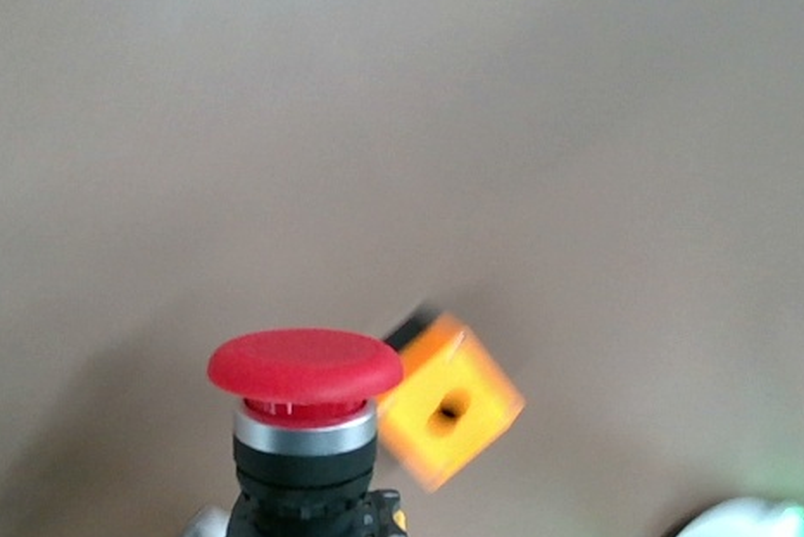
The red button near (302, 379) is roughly 3.9 centimetres across.
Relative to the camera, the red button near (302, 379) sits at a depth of 13.0 centimetres.
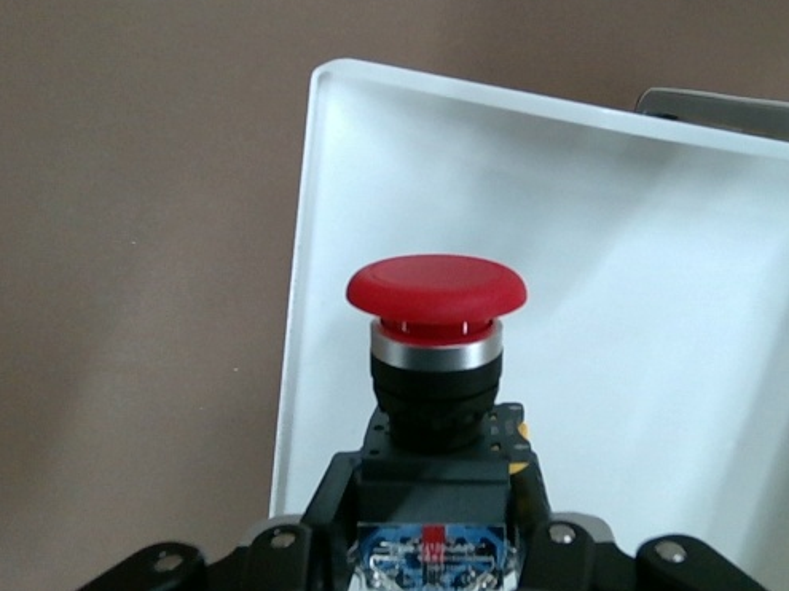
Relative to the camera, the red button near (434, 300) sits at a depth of 12.8 centimetres.
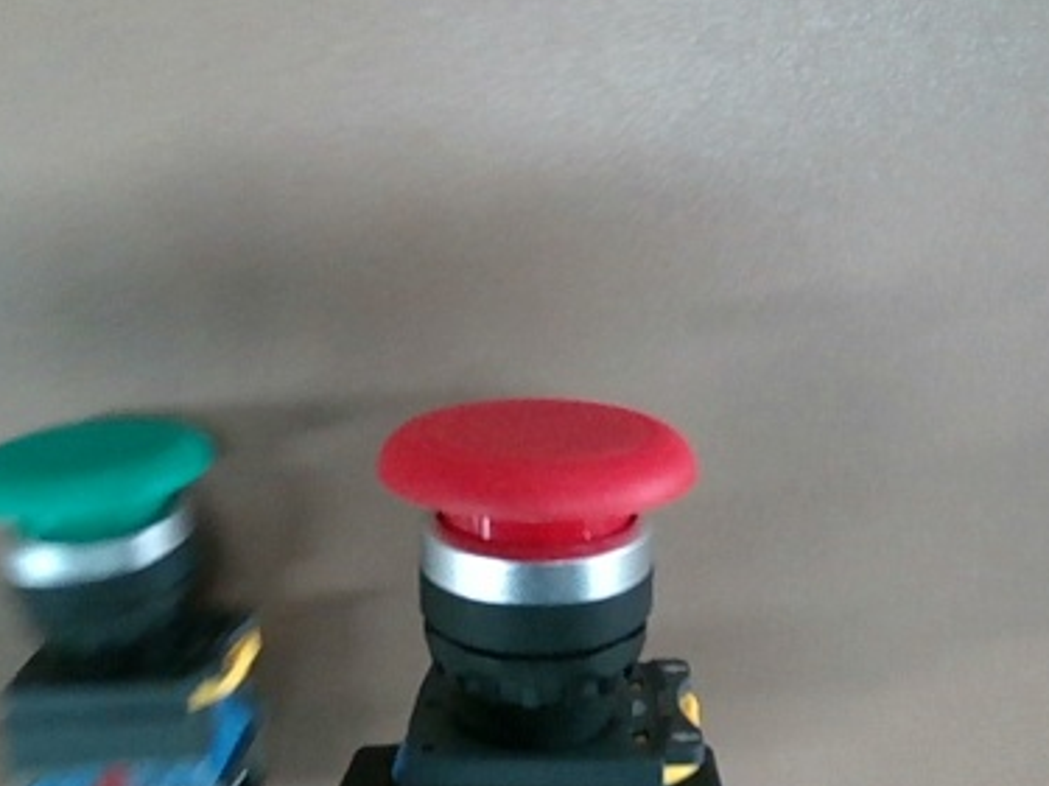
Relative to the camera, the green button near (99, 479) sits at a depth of 17.7 centimetres.
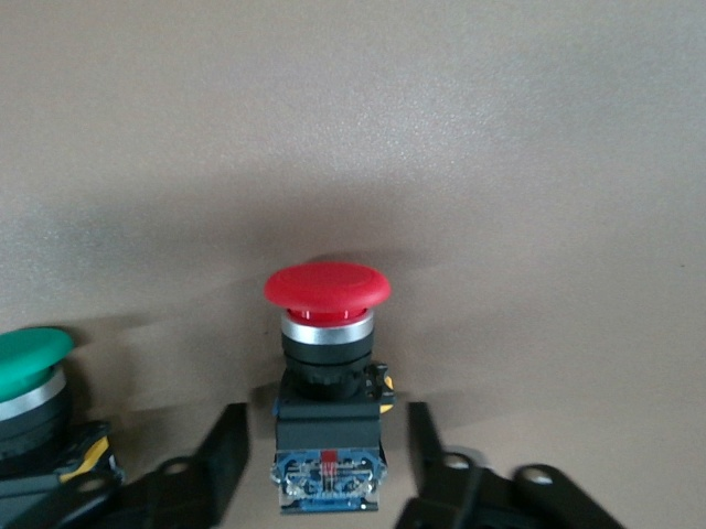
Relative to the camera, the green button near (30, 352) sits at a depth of 13.5 centimetres.
